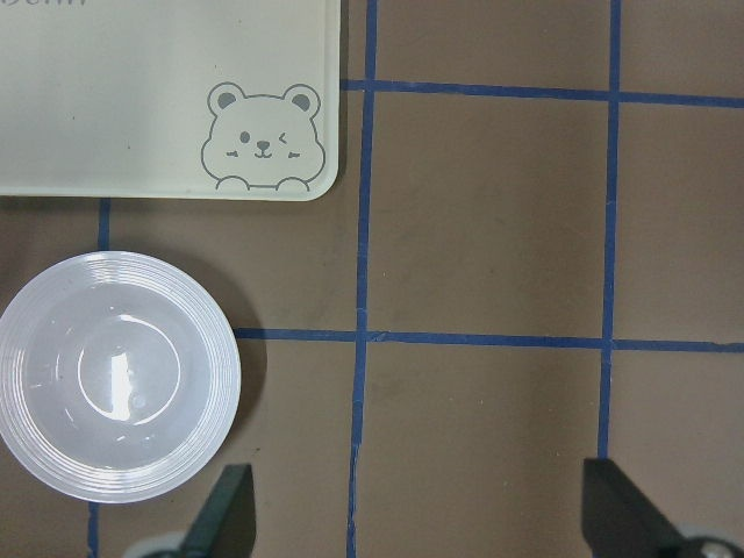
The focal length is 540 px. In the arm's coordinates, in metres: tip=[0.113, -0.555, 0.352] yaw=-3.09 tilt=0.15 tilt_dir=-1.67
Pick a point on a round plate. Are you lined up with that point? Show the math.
Round plate: at (120, 363)
Going straight down, the gripper lands at: (380, 359)
Offset right in the image ≈ -0.244 m
Offset up in the image ≈ 0.002 m
Image right, in the arm's axes = (cos(yaw), sin(yaw)) = (cos(-3.09), sin(-3.09)) = (-0.999, -0.052)
Image up, in the arm's axes = (-sin(yaw), cos(yaw)) = (0.052, -0.999)
Move = offset right · image right + offset up · image up = -0.244 · (-0.999, -0.052) + 0.002 · (0.052, -0.999) = (0.244, 0.011) m
New position = tip + move = (0.113, -0.555) + (0.244, 0.011) = (0.357, -0.544) m
Length of the move = √(0.244² + 0.011²) = 0.244 m
Lined up (within 0.02 m)? 0.244 ≥ 0.02, so no
